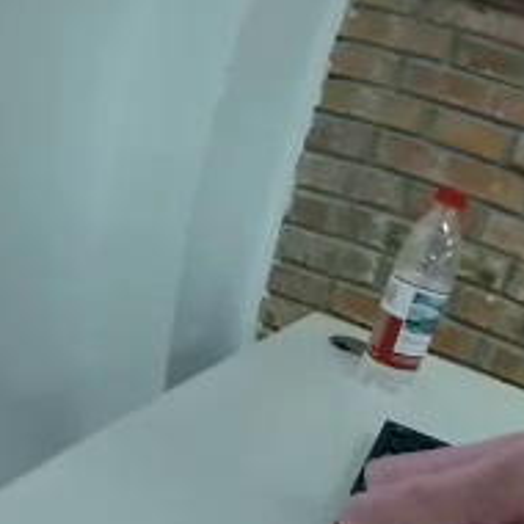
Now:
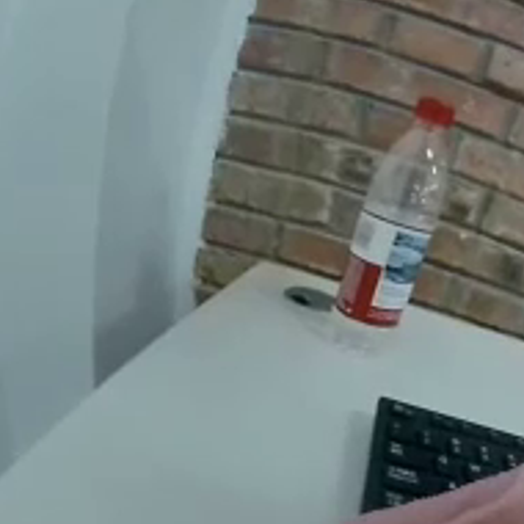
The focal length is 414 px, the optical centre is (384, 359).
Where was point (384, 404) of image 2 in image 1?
[389, 426]
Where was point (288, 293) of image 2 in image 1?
[332, 340]
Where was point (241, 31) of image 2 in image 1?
[308, 119]
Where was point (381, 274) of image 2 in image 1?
[402, 326]
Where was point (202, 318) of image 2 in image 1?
[257, 352]
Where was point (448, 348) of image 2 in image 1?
[466, 397]
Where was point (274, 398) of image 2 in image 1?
[304, 416]
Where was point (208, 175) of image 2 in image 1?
[275, 237]
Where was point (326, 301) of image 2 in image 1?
[360, 347]
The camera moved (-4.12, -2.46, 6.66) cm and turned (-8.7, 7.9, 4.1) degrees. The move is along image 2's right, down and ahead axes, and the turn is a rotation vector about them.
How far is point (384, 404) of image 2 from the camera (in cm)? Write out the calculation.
In image 1: (389, 426)
Lens distortion: small
With the camera's turn undone = (389, 426) rotated by (8.7, -7.9, -4.1) degrees = (334, 364)
Shift in x = 334 - 384 = -50 px
Pixels from centre = 334 - 384 = -50 px
Depth = (focal length × move right - pixels from centre × move ahead) / shift = (414 × (-4.12) - (-50) × 6.66) / (-50) = (-1705.68 - (-333)) / (-50) = -1372.68 / (-50) = 27.5 cm
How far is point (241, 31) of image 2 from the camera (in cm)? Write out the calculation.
In image 1: (308, 119)
Lens distortion: too large to triangulate
Depth by eye ≈ 42.3 cm
